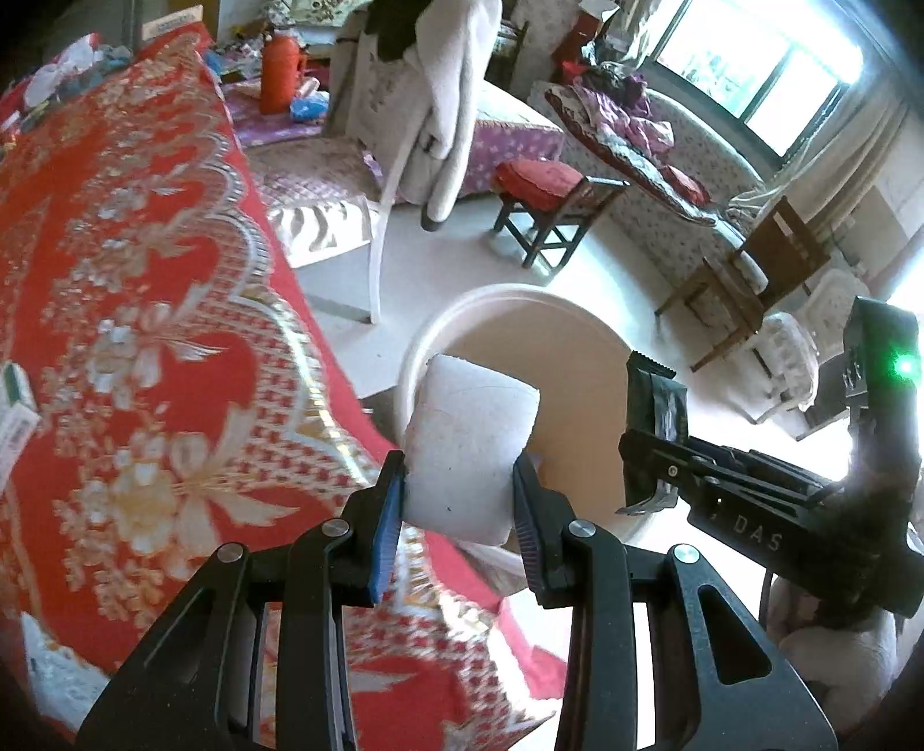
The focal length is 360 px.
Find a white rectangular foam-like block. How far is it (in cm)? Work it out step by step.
Position in the image: (473, 418)
Edges: (447, 534), (483, 367)
Apparent span = sqrt((483 - 447)^2 + (534 - 367)^2) = 171 px
Real span: about 5.5 cm
Depth = focal length * real span / apparent span = 360 * 5.5 / 171 = 11.6 cm
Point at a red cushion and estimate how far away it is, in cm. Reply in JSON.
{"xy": [540, 183], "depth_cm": 115.6}
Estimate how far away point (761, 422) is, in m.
1.492
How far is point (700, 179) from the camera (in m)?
1.779
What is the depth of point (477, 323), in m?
0.348
